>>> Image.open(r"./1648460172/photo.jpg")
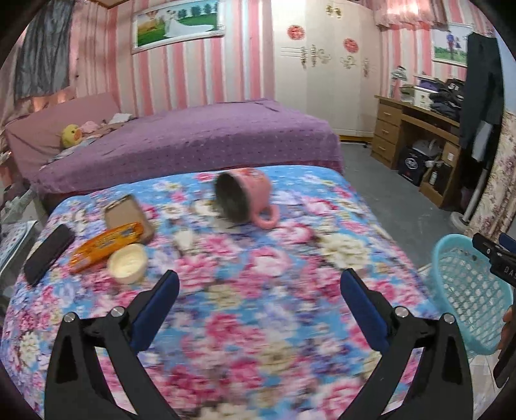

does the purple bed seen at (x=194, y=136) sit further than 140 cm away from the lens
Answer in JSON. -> {"answer": false}
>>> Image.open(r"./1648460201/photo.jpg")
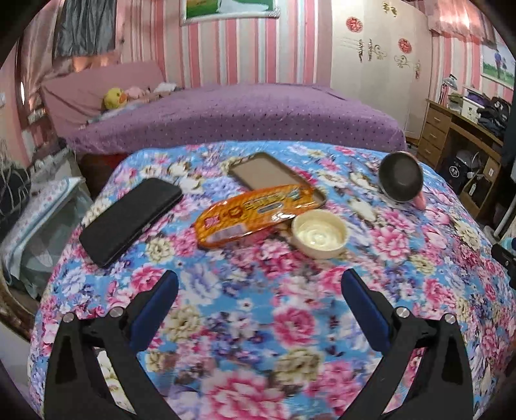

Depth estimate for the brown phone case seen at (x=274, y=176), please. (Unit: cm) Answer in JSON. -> {"answer_cm": 29.1}
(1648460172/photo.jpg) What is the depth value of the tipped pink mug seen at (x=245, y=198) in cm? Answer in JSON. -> {"answer_cm": 26.3}
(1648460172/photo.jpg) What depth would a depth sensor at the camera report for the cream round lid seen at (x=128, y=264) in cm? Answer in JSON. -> {"answer_cm": 22.6}
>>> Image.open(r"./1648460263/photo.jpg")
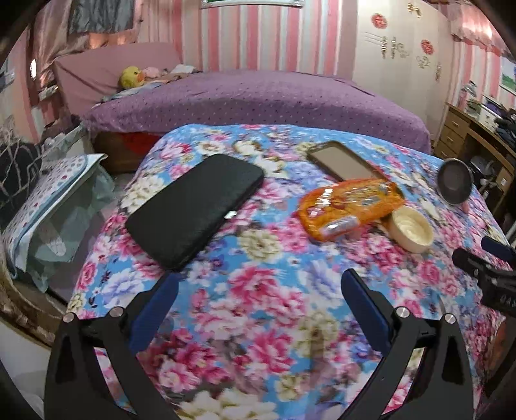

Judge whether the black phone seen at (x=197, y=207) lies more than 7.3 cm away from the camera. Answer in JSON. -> {"answer": true}
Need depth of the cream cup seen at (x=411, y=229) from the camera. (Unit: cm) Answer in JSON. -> {"answer_cm": 18.1}
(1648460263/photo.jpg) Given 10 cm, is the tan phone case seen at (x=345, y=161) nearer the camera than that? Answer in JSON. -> {"answer": false}
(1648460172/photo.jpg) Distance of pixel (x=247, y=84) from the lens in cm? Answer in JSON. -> {"answer_cm": 238.2}
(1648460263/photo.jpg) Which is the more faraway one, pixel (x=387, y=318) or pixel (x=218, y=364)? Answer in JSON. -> {"answer": "pixel (x=218, y=364)"}
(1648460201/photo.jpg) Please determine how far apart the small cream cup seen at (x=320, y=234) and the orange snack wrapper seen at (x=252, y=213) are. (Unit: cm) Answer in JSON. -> {"answer_cm": 7.8}
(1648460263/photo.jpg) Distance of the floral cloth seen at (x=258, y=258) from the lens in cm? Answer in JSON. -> {"answer_cm": 15.9}
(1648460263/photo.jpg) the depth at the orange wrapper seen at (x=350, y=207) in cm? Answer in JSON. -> {"answer_cm": 19.0}
